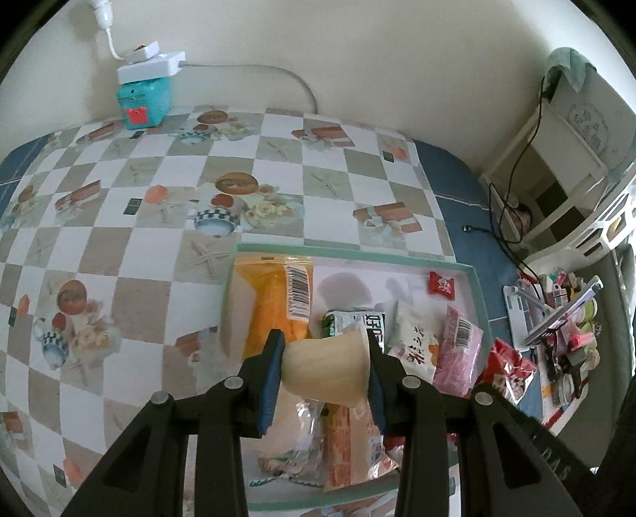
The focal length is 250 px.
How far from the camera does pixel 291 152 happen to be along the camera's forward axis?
1.110 ft

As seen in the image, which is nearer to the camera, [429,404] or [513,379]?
[429,404]

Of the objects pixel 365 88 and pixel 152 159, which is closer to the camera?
pixel 152 159

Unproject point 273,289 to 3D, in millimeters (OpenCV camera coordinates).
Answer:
(-33, 23, 183)

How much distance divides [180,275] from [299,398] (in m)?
0.160

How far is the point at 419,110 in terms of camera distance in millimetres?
406

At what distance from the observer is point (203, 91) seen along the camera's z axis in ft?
1.099

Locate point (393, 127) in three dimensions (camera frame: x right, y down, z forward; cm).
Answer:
(15.5, -27.4, 44.7)

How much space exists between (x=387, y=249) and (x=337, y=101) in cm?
30.2

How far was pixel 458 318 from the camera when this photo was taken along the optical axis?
23.3cm

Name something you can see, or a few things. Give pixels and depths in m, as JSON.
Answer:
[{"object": "checked worktop", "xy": [130, 261], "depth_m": 0.206}, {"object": "cream jelly cup", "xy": [326, 371], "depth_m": 0.094}, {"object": "green-rimmed tray", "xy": [474, 287], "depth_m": 0.276}, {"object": "green-and-white pack", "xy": [350, 319], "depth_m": 0.207}]

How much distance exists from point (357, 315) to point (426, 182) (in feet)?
0.985

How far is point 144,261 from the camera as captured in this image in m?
0.211

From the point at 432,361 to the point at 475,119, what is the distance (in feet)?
1.679

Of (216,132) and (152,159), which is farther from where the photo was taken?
(216,132)

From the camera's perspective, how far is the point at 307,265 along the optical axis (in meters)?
0.212

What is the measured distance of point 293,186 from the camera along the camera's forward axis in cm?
30.4

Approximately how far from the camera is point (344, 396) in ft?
0.297
